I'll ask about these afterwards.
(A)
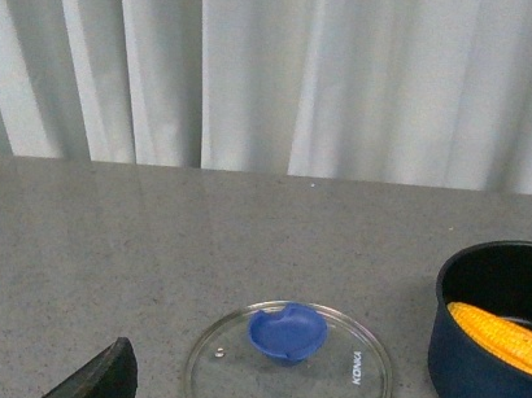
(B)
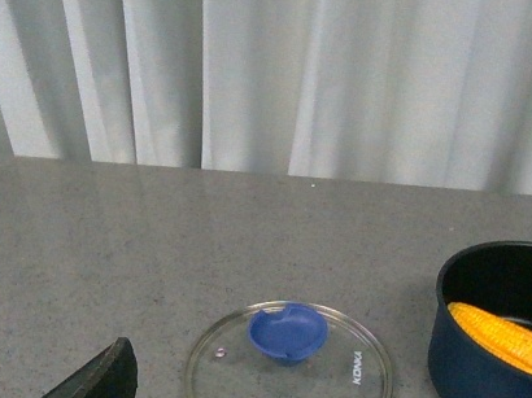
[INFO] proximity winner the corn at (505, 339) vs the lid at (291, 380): corn
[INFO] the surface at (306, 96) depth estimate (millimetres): 700
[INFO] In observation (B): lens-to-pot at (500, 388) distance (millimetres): 324
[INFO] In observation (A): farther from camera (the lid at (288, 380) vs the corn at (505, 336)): lid
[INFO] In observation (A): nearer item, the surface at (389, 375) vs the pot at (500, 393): pot at (500, 393)
